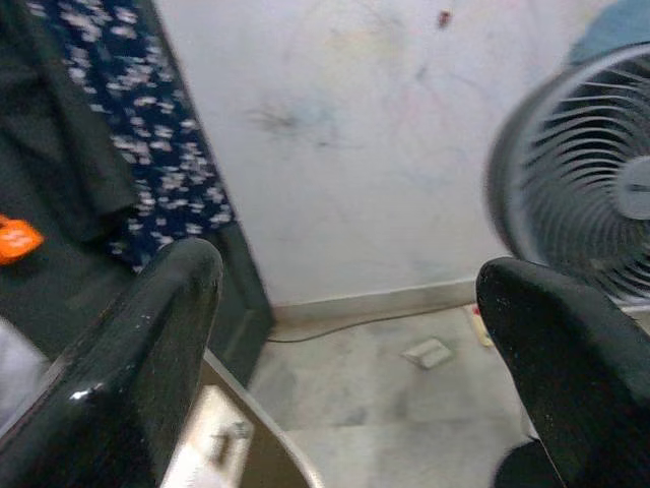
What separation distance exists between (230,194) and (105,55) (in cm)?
57.8

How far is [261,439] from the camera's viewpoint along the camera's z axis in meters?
0.33

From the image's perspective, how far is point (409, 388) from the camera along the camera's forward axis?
3.583ft

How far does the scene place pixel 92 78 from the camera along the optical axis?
0.79 m

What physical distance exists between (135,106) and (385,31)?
25.54 inches

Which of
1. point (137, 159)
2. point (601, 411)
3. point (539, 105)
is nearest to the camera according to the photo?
point (601, 411)

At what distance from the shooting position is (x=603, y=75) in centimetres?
38.3

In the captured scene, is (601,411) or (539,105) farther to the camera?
(539,105)

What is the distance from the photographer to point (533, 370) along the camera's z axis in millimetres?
80

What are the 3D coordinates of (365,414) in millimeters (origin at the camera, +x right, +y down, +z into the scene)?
(94, 434, 1056)

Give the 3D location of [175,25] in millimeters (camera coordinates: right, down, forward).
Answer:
(-428, -608, 1154)

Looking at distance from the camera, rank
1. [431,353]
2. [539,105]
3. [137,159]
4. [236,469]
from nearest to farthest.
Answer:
[236,469], [539,105], [137,159], [431,353]

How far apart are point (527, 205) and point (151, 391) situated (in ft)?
1.41

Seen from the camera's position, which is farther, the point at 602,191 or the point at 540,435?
the point at 602,191

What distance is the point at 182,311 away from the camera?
7.3 centimetres

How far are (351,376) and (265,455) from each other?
89.2cm

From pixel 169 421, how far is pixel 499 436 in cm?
101.0

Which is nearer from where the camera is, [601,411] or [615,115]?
[601,411]

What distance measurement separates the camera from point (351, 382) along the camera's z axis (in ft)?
3.83

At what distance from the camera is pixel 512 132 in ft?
1.33

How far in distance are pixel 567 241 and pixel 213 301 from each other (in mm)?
439

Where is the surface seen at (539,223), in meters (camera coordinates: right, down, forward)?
(0.219, -0.021, 0.428)

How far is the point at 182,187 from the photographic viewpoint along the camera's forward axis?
1.02 metres
